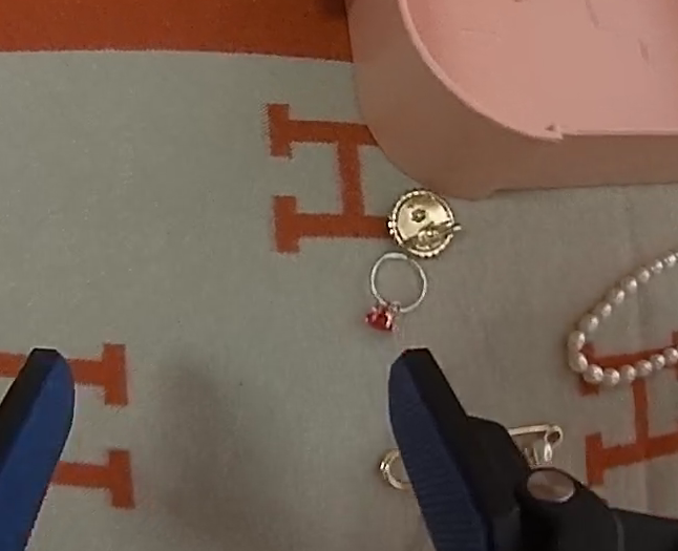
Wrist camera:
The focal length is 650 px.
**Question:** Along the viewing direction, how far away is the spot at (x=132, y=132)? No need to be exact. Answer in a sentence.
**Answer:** The distance from the camera to the spot at (x=132, y=132) is 0.17 meters.

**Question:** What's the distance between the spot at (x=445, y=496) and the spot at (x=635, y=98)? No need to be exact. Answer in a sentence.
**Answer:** Measured point to point, the spot at (x=445, y=496) and the spot at (x=635, y=98) are 0.17 meters apart.

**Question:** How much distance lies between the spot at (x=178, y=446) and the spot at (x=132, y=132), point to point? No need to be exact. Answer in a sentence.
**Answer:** The direct distance between the spot at (x=178, y=446) and the spot at (x=132, y=132) works out to 0.09 meters.

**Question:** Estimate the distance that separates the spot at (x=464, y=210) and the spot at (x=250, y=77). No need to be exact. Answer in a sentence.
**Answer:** Between the spot at (x=464, y=210) and the spot at (x=250, y=77), the distance is 0.07 meters.

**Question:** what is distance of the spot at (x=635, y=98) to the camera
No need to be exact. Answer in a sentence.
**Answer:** In this image, the depth of the spot at (x=635, y=98) is roughly 0.21 meters.

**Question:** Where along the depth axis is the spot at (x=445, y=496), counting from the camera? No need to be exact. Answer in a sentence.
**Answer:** From where the picture was taken, the spot at (x=445, y=496) is about 0.09 meters away.

